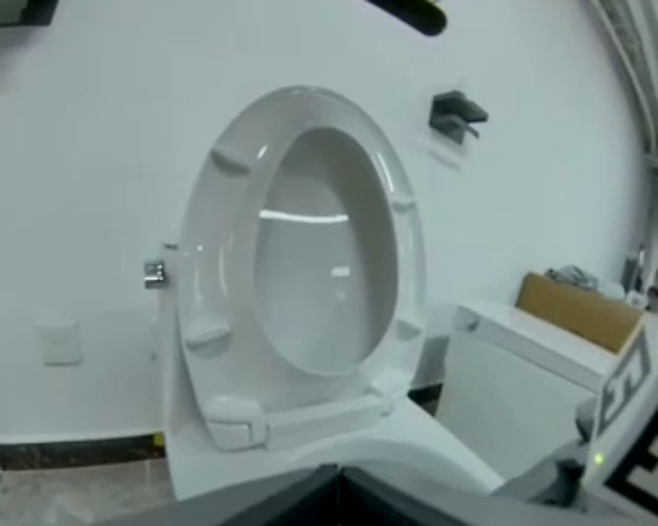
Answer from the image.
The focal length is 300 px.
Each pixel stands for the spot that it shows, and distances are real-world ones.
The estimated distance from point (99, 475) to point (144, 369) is 34 centimeters.
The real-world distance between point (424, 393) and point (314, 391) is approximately 94 centimeters.
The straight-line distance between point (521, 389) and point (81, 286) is 115 centimeters.
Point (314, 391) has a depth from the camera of 35 centimeters.
